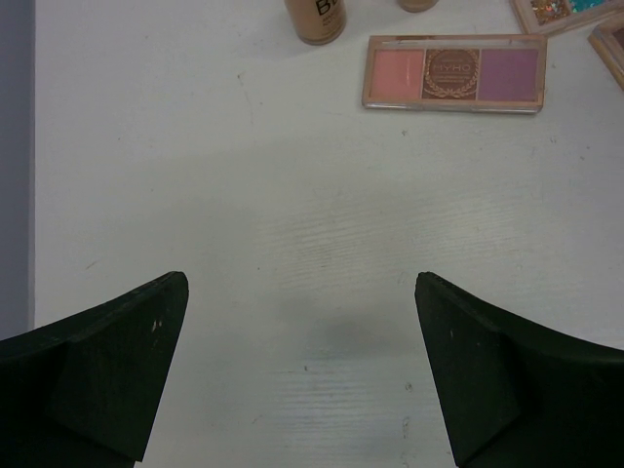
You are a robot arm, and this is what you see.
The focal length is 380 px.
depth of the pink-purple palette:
23.1 cm
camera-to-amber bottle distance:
23.5 cm
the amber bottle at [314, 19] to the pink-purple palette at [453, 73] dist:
9.2 cm
